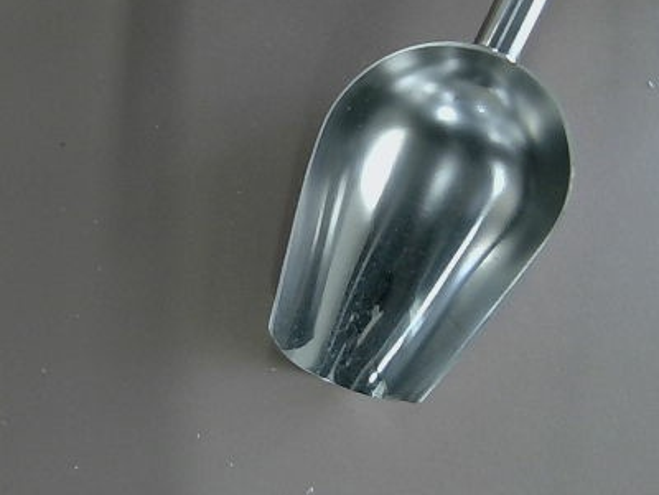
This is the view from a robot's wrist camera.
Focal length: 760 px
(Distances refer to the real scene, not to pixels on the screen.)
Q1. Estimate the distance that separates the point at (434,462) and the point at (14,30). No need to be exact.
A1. 10 inches

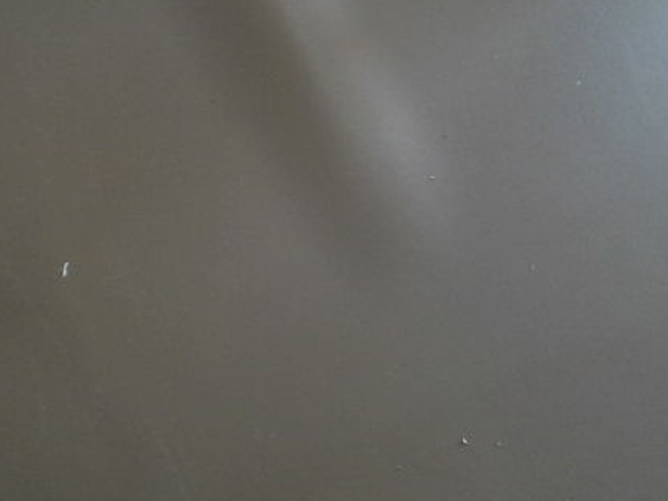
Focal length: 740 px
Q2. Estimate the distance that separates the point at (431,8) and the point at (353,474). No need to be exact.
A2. 11 inches

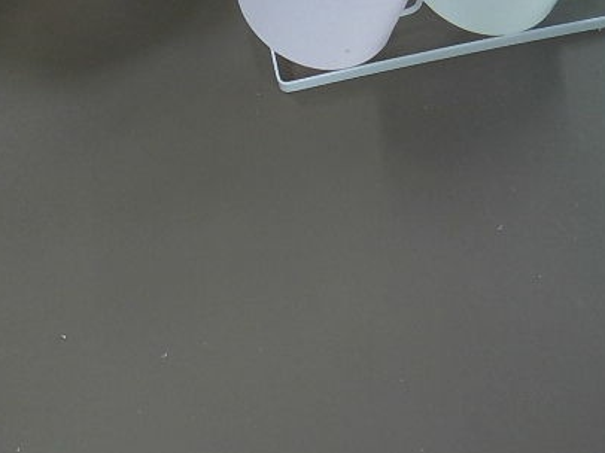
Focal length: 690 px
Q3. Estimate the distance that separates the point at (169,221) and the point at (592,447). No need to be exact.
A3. 10 inches

